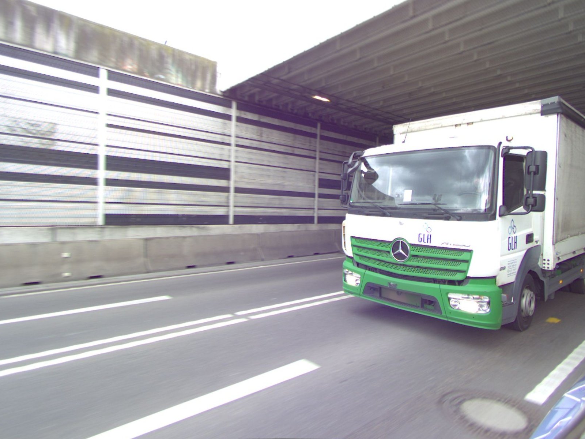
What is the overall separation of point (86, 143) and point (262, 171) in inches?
221

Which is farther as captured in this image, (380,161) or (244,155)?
(244,155)

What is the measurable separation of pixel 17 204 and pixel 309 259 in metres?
7.70

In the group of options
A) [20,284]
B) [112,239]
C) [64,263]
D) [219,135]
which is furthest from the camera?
[219,135]

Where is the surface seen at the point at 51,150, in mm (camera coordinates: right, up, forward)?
(-5882, 1623, 8689)

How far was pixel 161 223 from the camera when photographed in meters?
10.6

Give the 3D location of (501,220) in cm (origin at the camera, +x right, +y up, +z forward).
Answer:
(237, -1, 418)

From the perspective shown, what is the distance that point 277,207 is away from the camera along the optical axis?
13477 mm

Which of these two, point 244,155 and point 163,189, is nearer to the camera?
point 163,189

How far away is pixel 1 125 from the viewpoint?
8.04 m

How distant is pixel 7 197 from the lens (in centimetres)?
820

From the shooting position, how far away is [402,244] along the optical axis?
4963mm

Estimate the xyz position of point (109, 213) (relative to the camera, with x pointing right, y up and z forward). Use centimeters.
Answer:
(-491, 16, 964)

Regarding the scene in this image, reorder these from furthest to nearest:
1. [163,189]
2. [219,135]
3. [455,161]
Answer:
1. [219,135]
2. [163,189]
3. [455,161]

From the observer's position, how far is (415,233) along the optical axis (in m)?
4.81

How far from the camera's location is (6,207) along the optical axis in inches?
323

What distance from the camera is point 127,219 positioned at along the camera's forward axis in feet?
32.6

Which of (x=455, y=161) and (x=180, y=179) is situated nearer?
(x=455, y=161)

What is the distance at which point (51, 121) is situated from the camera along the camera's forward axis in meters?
8.67

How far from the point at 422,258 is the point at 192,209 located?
8099mm

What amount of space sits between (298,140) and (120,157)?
662 cm

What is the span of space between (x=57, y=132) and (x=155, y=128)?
2.46 meters

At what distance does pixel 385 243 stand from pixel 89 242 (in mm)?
6631
